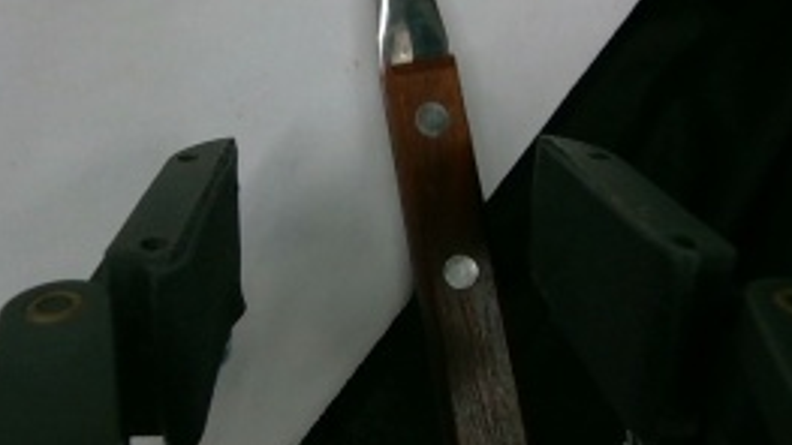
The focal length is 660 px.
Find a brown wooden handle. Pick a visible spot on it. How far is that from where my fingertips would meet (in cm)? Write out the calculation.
Where the fingertips would meet: pixel (389, 185), depth ≈ 11.4 cm
Brown wooden handle: pixel (438, 181), depth ≈ 10.0 cm
Forward = object depth - fingertip depth = 10.0 - 11.4 = -1.4 cm
Right of the fingertips ≈ 0.6 cm
Down from the fingertips ≈ -0.1 cm
Straight-line distance = √(forward² + right² + down²) = √((-1.4)² + 0.6² + (-0.1)²) = 1.5 cm
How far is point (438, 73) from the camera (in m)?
0.116
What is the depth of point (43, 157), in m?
0.120
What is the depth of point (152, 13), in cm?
12.0
